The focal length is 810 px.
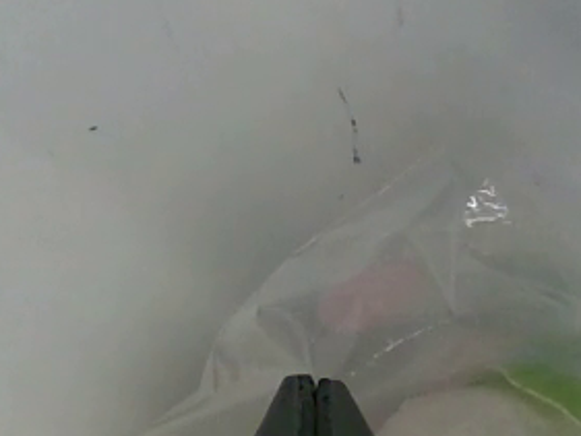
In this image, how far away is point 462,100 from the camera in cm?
23.6

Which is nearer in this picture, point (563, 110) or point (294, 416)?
point (294, 416)

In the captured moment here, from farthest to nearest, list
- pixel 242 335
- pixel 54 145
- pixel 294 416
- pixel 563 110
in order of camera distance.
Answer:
pixel 54 145
pixel 242 335
pixel 563 110
pixel 294 416

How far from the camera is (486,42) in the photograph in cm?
23.2

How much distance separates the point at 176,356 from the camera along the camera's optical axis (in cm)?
28.1

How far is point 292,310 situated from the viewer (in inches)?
10.36

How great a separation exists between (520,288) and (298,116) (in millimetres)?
86

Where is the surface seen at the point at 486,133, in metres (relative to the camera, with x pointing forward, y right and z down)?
(0.233, 0.057, -0.024)

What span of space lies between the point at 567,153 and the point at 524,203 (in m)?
0.018

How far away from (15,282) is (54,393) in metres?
0.044

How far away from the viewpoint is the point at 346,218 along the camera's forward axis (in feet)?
0.829

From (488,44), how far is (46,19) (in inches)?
6.07

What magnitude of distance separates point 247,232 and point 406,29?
8.1 cm

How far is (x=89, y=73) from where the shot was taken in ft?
0.939

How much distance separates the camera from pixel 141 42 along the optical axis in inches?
10.91

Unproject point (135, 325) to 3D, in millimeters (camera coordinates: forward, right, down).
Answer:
(287, -55, 38)

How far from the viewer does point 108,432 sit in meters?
0.295

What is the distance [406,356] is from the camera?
0.253 m

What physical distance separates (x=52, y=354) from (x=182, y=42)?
125mm

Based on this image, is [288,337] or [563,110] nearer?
[563,110]

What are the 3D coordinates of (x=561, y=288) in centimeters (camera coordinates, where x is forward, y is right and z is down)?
(22.8, 7.8, 2.0)

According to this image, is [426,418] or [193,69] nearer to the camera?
[426,418]

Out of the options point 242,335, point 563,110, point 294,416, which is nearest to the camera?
point 294,416
